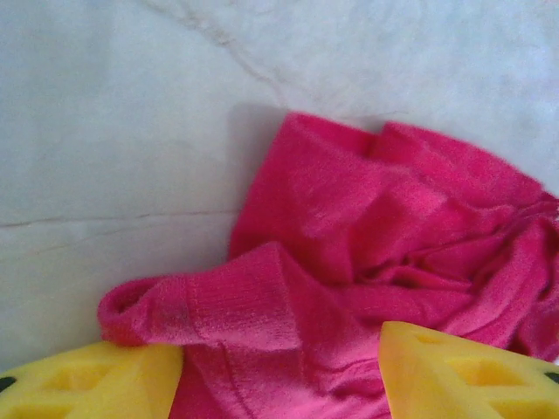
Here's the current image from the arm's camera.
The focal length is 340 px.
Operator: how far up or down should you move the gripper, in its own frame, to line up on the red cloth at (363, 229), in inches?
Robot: Up 1.0 inches
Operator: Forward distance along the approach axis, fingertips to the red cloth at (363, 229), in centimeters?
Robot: Approx. 1.5 centimeters
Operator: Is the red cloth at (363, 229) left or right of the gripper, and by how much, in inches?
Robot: Right 0.9 inches
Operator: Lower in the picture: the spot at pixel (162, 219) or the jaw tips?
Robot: The jaw tips
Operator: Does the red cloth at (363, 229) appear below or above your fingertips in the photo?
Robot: Above
